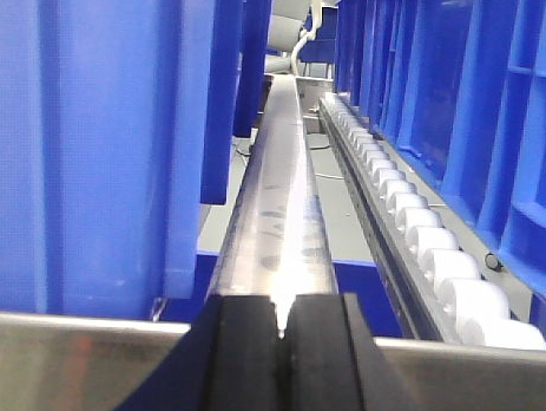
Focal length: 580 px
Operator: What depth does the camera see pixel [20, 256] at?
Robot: Roughly 191 mm.
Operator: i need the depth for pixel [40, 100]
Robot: Roughly 171 mm.
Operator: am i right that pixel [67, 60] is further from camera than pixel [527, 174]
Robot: No.
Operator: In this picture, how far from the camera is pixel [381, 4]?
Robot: Roughly 549 mm.
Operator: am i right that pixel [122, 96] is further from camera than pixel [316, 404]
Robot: Yes.
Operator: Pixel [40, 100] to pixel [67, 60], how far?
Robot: Roughly 15 mm.
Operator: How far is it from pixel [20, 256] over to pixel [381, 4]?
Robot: Roughly 455 mm.
